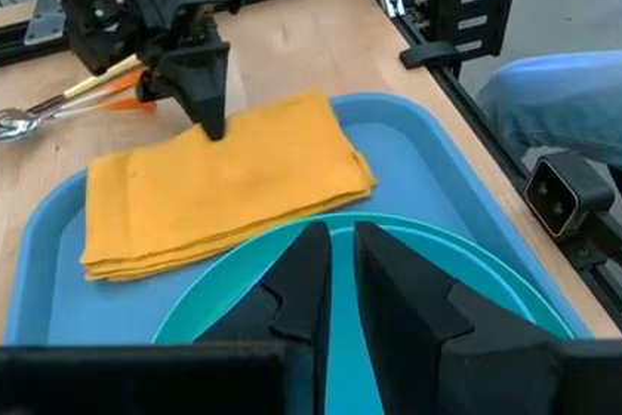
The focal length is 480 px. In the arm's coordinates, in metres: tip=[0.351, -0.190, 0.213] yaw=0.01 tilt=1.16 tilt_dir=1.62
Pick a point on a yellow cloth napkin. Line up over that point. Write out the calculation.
Yellow cloth napkin: at (190, 193)
Where the gripper would land: below the image
Error right in the image ≈ -0.117 m
Error up in the image ≈ 0.206 m
Image right, in the arm's axes = (cos(yaw), sin(yaw)) = (cos(0.01), sin(0.01)) = (1.000, 0.010)
Image up, in the arm's axes = (-sin(yaw), cos(yaw)) = (-0.010, 1.000)
Move = error right · image right + error up · image up = -0.117 · (1.000, 0.010) + 0.206 · (-0.010, 1.000) = (-0.119, 0.205) m
Target = tip + move = (0.351, -0.190) + (-0.119, 0.205) = (0.232, 0.015) m
Length of the move = √((-0.119)² + 0.205²) = 0.237 m
Already lined up (within 0.02 m)? 0.237 ≥ 0.02, so no
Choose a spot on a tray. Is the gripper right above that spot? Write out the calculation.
Tray: at (68, 310)
Where the gripper would land: below the image
Error right in the image ≈ -0.196 m
Error up in the image ≈ 0.108 m
Image right, in the arm's axes = (cos(yaw), sin(yaw)) = (cos(0.01), sin(0.01)) = (1.000, 0.010)
Image up, in the arm's axes = (-sin(yaw), cos(yaw)) = (-0.010, 1.000)
Move = error right · image right + error up · image up = -0.196 · (1.000, 0.010) + 0.108 · (-0.010, 1.000) = (-0.197, 0.106) m
Target = tip + move = (0.351, -0.190) + (-0.197, 0.106) = (0.154, -0.084) m
Length of the move = √((-0.197)² + 0.106²) = 0.224 m
Lined up (within 0.02 m)? 0.224 ≥ 0.02, so no
